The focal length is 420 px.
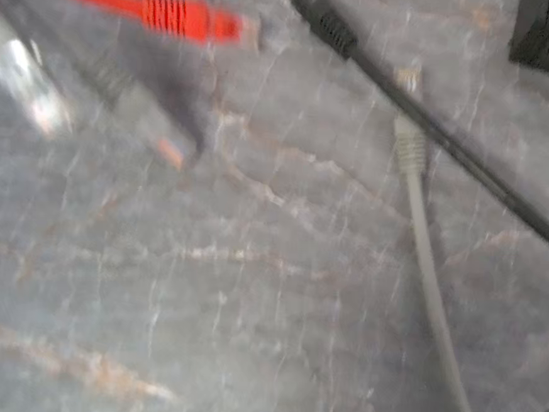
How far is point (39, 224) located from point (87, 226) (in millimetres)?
17

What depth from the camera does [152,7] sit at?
0.20 meters

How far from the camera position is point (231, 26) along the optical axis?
0.660 feet

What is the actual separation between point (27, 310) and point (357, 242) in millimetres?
122

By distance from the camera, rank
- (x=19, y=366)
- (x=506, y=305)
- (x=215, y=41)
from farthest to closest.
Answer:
(x=215, y=41) → (x=19, y=366) → (x=506, y=305)

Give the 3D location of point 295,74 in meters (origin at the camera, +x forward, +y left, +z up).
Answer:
(0.192, -0.011, 0.053)

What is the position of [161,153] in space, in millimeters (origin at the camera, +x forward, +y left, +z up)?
(190, 42, 19)

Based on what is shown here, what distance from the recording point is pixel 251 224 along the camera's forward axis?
6.97 inches

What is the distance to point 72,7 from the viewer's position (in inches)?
8.32

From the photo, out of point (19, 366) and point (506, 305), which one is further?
point (19, 366)

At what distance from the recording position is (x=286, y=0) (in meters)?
0.20

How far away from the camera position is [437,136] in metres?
0.18

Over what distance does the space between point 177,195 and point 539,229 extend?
0.15 metres

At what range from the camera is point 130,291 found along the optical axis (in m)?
0.18

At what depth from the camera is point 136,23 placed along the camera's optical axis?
8.13 inches

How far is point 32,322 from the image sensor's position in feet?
0.58

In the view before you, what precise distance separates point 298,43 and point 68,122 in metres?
0.10

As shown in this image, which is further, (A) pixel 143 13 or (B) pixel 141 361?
(A) pixel 143 13

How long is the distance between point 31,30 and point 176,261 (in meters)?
0.11

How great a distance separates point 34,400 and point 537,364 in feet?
0.61

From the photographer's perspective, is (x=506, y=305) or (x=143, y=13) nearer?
(x=506, y=305)

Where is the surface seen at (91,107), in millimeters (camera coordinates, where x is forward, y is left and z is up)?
(198, 69, 36)

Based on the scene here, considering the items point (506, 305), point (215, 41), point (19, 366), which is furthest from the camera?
point (215, 41)
